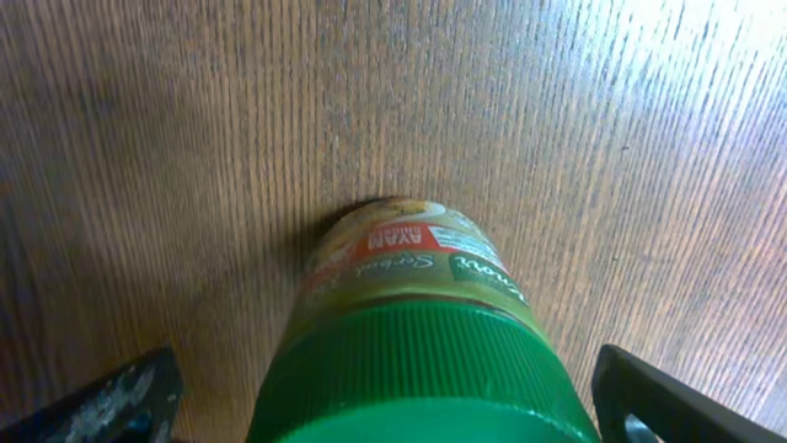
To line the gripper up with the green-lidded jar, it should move 0.4 cm to the right and 2.8 cm up.
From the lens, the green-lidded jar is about 5.9 cm away.
